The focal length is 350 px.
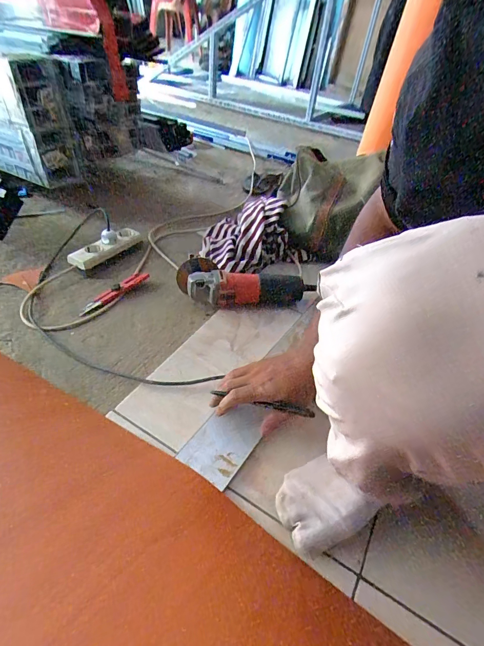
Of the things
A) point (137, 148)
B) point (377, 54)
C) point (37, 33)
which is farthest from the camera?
point (377, 54)

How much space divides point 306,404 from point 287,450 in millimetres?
86

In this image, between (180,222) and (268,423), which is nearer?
(268,423)

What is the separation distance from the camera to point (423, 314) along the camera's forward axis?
0.149 metres

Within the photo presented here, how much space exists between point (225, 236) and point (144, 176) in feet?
1.959

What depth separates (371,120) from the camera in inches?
40.98

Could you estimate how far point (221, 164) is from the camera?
153.2cm

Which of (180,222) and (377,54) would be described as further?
(377,54)

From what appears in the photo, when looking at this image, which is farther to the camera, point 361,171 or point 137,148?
point 137,148

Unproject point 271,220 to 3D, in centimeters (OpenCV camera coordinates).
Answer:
(7.6, -25.9, 87.8)

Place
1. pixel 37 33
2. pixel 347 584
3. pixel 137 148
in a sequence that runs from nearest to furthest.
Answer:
pixel 347 584
pixel 37 33
pixel 137 148

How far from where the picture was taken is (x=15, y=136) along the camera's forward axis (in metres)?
0.833

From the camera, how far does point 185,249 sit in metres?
0.963

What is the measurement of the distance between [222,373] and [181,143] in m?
1.221

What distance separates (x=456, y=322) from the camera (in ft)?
0.463

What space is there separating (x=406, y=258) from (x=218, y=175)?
4.601 ft

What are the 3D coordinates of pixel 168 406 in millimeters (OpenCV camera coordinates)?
(-115, 131, 545)

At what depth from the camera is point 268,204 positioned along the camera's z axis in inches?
35.77

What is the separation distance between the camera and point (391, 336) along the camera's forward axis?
6.13 inches

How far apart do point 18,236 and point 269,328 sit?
70.0 centimetres

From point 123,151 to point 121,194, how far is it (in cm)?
15.9

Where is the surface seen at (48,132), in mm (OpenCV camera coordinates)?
(-474, -468, 855)

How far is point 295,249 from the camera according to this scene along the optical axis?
0.896 meters
